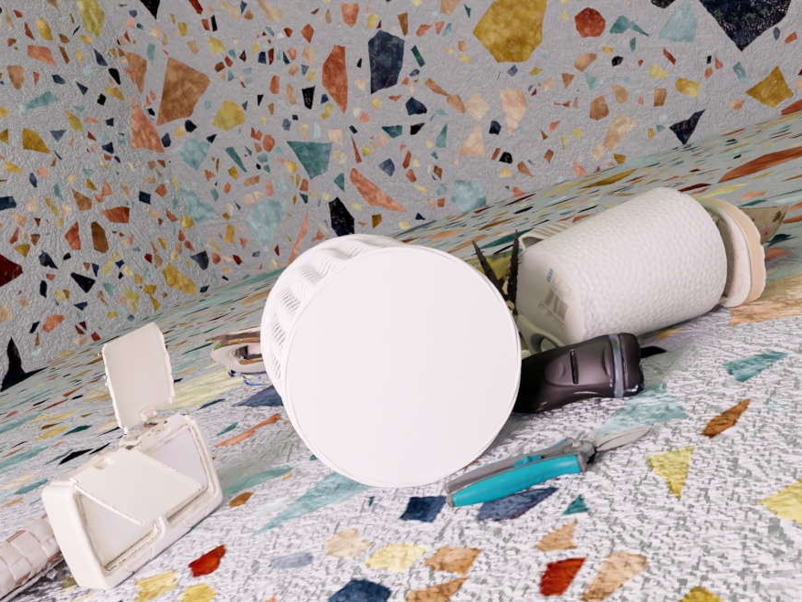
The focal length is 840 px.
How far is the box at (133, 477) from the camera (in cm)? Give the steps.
Edges: (106, 343), (182, 536)
True span parallel to the image plane ≈ 16.6 cm
Apparent span = sqrt((182 - 106)^2 + (536 - 343)^2) = 207 px
Distance from the camera = focal length * true span / apparent span = 840 * 16.6 / 207 = 67.4 cm
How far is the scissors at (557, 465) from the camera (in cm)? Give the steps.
Edges: (446, 497), (648, 431)
True span parallel to the image plane ≈ 14.6 cm
Apparent span = sqrt((648 - 446)^2 + (497 - 431)^2) = 213 px
Distance from the camera = focal length * true span / apparent span = 840 * 14.6 / 213 = 57.6 cm
